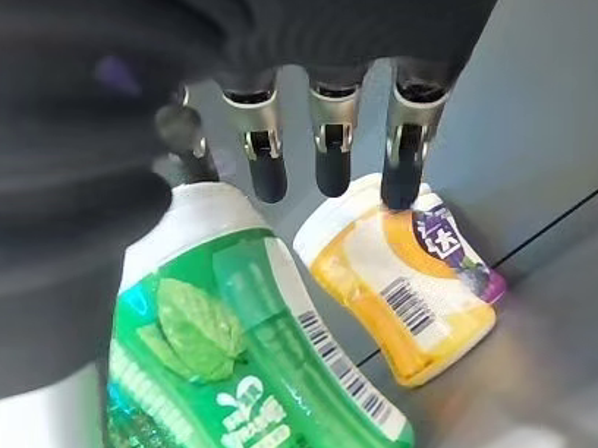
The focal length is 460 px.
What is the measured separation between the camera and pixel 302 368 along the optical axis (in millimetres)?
102

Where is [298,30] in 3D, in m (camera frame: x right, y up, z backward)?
(0.000, 0.033, -0.080)

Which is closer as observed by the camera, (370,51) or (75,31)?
(75,31)

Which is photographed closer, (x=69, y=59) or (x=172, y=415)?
(x=69, y=59)

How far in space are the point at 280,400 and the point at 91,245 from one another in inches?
2.16

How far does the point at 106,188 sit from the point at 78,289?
0.049ft

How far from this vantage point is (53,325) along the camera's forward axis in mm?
66

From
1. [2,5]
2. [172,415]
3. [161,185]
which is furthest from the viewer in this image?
[172,415]

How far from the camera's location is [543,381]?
0.356 ft

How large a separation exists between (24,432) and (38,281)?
0.083 feet

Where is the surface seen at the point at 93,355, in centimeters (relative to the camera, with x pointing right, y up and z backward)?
(-3.2, -2.0, -7.4)

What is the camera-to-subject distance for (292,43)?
0.271 ft

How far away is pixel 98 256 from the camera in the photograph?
6.6 cm

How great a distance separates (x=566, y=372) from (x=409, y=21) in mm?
85

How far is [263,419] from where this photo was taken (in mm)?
99

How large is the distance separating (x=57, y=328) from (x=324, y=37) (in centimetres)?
6.3

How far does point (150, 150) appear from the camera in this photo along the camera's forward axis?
0.067 m

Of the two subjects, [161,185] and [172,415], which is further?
[172,415]

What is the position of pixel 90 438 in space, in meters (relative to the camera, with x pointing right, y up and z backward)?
(-0.034, -0.035, -0.077)

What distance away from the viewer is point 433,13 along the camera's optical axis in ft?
0.258

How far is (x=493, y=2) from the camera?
76 millimetres

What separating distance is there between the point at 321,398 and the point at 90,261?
58 millimetres

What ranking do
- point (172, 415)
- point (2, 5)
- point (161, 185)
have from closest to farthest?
point (2, 5) < point (161, 185) < point (172, 415)
